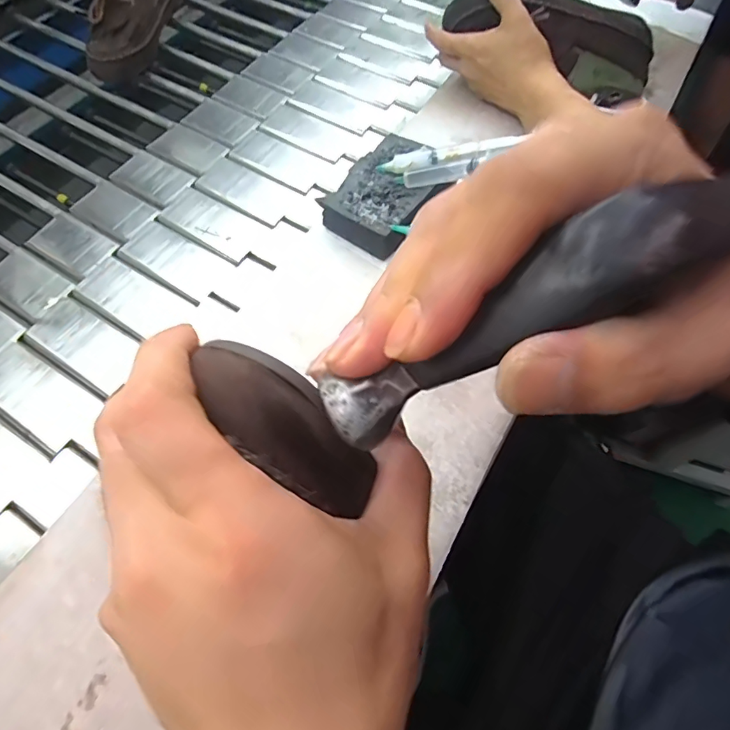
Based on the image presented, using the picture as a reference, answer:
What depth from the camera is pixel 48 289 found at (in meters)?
0.499

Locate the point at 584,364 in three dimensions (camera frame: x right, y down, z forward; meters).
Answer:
(0.050, 0.000, 0.109)

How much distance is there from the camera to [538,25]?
487mm

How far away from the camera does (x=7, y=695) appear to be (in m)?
0.285

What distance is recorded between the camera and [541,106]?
1.631ft

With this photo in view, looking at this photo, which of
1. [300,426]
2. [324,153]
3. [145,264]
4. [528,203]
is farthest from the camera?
[324,153]

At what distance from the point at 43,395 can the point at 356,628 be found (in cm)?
43.9

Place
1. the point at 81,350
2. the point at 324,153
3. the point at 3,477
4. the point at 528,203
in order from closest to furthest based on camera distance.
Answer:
1. the point at 528,203
2. the point at 3,477
3. the point at 81,350
4. the point at 324,153

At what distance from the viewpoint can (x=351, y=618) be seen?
127 mm

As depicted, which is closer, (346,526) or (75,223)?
(346,526)

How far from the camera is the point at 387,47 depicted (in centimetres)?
70.9

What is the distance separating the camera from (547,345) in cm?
11.0

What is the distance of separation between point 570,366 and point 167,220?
54.5cm

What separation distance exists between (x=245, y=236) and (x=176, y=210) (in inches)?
3.78

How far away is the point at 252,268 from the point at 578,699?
0.528 meters

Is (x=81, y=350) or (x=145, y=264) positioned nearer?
(x=81, y=350)

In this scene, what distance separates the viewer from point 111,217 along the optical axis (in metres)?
0.547

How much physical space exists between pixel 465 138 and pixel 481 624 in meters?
0.528

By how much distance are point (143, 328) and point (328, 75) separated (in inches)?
18.65

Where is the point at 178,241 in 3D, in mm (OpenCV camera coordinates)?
(-211, -139, 533)

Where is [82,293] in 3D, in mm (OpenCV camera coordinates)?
(-298, -76, 498)

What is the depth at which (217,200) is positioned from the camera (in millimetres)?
564

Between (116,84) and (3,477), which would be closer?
(3,477)
